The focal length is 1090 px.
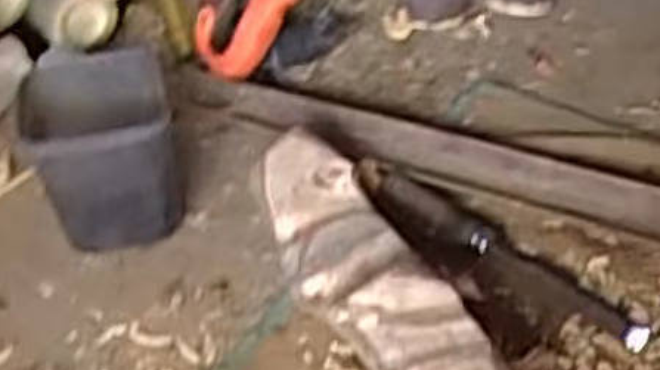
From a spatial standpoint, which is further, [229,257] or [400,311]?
[229,257]

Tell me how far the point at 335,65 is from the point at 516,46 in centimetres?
16.9

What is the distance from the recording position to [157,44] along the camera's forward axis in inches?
44.31

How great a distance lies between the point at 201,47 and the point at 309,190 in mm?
257

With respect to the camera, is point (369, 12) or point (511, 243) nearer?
point (511, 243)

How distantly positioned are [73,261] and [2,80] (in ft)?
0.77

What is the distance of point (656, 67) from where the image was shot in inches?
37.80

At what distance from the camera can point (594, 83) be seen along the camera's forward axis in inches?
37.59

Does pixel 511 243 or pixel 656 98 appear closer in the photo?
pixel 511 243

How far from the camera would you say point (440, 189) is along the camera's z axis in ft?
2.85

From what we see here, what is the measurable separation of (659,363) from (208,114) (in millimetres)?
446

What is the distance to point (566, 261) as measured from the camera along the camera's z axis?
80.7cm

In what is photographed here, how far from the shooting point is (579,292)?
0.78m

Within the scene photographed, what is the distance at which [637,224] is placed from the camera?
808mm

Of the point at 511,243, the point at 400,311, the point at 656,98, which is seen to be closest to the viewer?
the point at 400,311

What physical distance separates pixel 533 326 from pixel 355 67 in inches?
13.93

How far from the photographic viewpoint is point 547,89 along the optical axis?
0.96 meters

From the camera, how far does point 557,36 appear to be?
1.00 meters

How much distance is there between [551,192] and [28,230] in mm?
426

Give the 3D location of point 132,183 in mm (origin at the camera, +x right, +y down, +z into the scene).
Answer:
(-144, -2, 820)

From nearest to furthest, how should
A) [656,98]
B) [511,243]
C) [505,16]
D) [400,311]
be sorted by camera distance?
[400,311] → [511,243] → [656,98] → [505,16]

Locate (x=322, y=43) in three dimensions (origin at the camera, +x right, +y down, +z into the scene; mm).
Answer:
(-7, -135, 1035)

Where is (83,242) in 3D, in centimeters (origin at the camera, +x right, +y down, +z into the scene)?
(-19.2, 4.4, 88.5)
